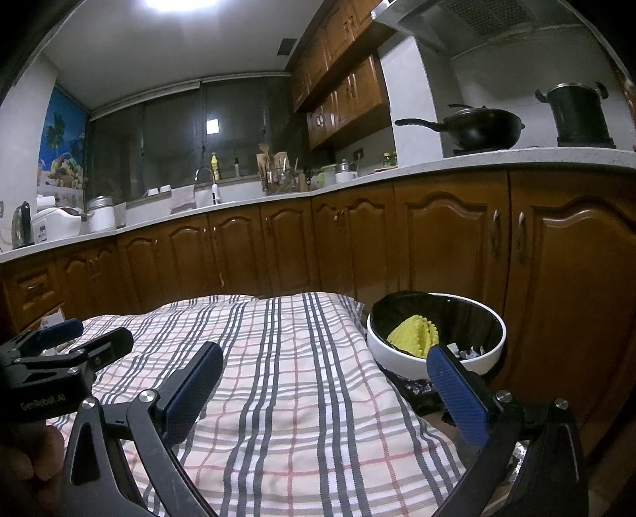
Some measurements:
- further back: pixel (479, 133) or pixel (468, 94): pixel (468, 94)
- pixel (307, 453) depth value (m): 0.166
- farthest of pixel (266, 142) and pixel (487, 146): pixel (266, 142)
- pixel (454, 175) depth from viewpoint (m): 0.550
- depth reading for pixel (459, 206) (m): 0.571
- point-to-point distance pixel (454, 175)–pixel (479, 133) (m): 0.282
